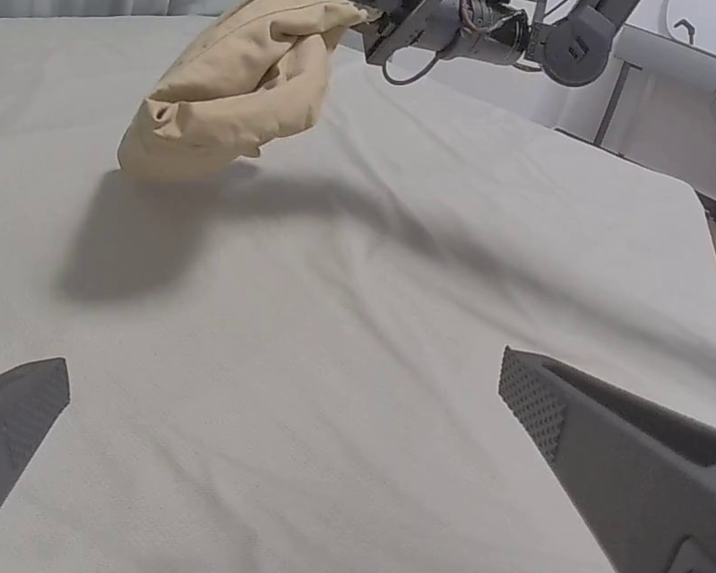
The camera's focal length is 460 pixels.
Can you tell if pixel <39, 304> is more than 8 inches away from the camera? Yes
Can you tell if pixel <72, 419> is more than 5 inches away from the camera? Yes
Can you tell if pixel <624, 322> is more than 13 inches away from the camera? Yes
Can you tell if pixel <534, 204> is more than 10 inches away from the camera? Yes
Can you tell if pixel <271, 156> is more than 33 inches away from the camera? No
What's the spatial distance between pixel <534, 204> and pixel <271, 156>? 15.2 inches
